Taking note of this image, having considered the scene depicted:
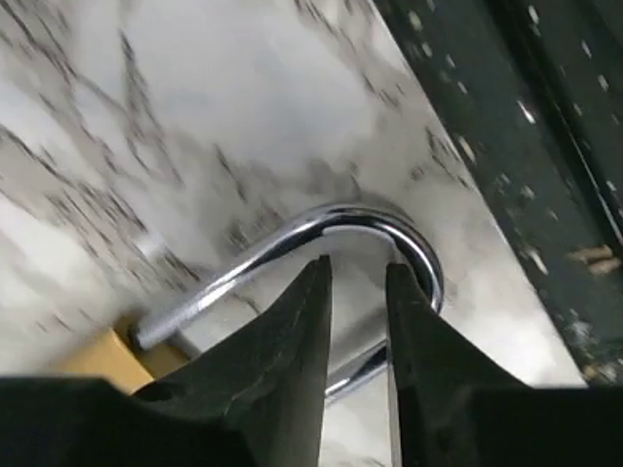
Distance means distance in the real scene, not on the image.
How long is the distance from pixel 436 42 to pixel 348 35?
19 millimetres

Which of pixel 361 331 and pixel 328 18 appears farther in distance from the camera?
pixel 361 331

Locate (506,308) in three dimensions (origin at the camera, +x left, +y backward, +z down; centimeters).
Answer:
(-5.0, -15.7, 2.0)

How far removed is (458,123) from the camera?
136mm

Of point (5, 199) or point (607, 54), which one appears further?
point (5, 199)

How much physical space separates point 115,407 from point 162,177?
113 millimetres

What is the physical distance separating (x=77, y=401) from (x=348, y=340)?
131 millimetres

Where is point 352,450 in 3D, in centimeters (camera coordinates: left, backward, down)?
(-1.2, -18.1, 6.2)

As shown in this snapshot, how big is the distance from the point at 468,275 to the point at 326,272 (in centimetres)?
3.8

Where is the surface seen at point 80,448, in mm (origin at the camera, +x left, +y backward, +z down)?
(12, -34, 11)

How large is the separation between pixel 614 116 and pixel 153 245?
0.365ft

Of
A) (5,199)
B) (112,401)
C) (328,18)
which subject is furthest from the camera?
(5,199)

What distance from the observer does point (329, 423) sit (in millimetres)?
177

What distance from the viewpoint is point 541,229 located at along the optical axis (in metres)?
0.148

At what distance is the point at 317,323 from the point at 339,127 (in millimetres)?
46

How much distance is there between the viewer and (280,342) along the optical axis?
0.316ft

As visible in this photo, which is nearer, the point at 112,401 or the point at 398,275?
the point at 112,401

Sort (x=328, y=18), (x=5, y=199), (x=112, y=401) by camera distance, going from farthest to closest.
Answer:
1. (x=5, y=199)
2. (x=328, y=18)
3. (x=112, y=401)

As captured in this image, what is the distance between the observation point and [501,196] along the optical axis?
0.473 ft

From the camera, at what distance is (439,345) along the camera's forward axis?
0.305 ft

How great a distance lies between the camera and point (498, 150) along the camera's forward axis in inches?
5.47

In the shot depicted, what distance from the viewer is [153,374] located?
0.159 m

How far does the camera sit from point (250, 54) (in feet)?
0.427
